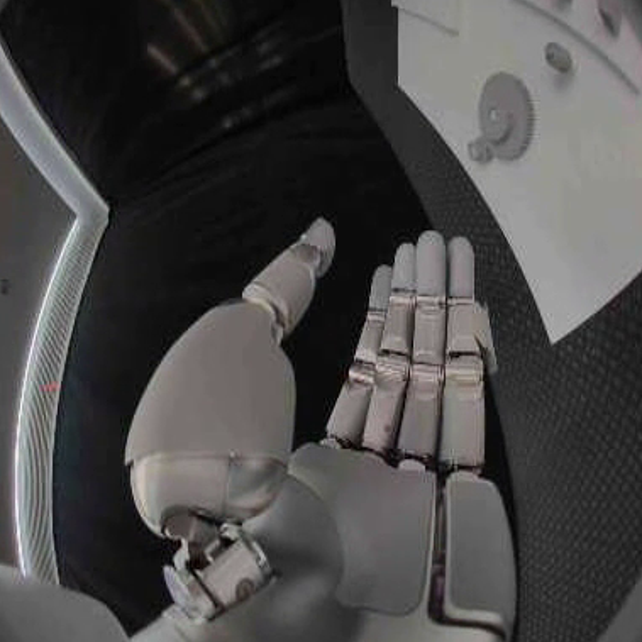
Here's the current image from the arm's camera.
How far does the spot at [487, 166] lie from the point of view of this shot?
Looks like 17.1cm.
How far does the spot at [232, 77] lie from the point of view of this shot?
Looks like 94.6cm.
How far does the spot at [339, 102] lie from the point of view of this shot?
Looks like 107.7cm.
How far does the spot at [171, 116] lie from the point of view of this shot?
Looks like 103.8cm.
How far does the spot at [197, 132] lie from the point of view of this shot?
Looks like 115.0cm.
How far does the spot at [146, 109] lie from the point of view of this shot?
Looks like 96.5cm.
